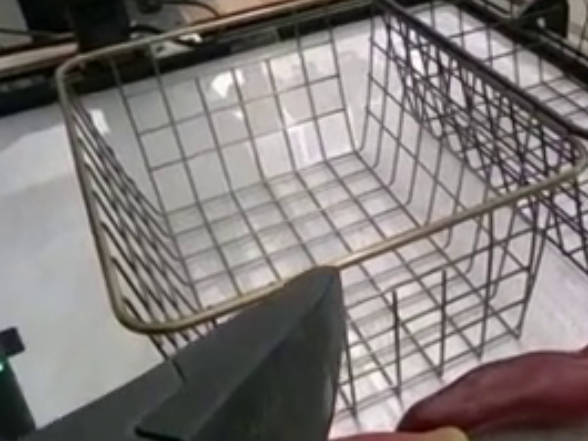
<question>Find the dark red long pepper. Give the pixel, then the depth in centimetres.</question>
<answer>[533, 388], 33.9 cm</answer>
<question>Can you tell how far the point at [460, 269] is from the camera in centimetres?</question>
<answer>The depth is 46.1 cm.</answer>
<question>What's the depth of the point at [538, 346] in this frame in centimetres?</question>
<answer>Close to 39.8 cm.</answer>
